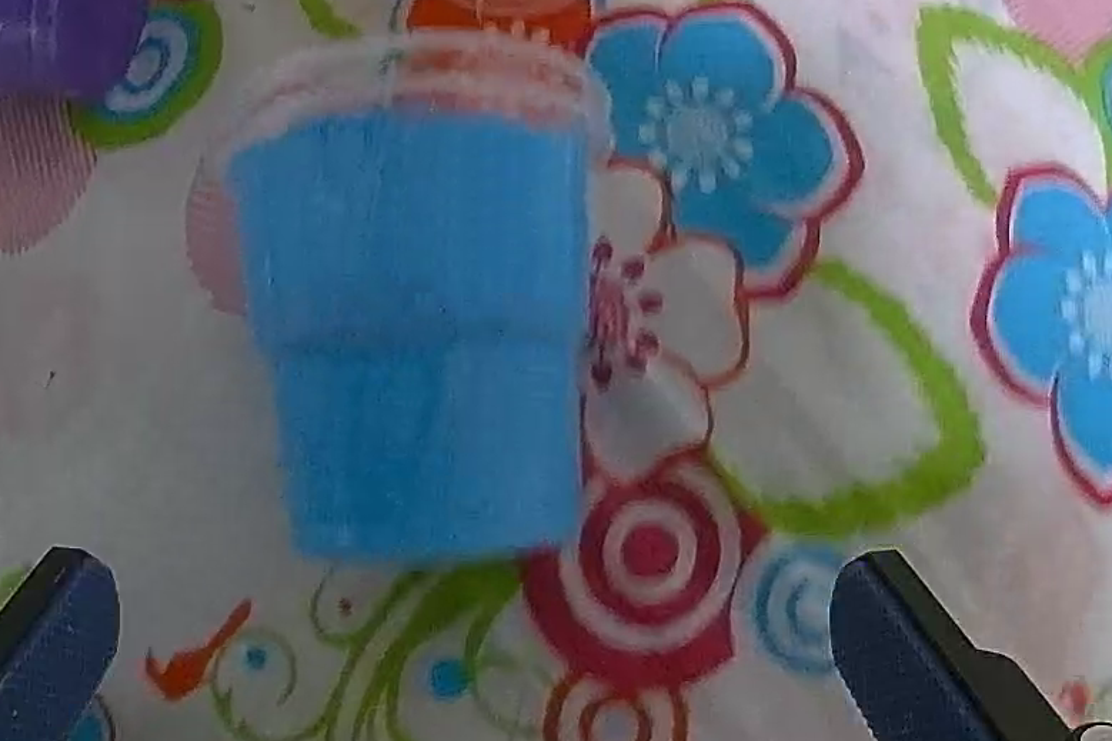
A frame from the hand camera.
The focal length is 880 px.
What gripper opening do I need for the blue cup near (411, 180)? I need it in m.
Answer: 0.058
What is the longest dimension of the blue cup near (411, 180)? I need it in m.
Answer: 0.084
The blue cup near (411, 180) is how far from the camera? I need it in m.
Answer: 0.136
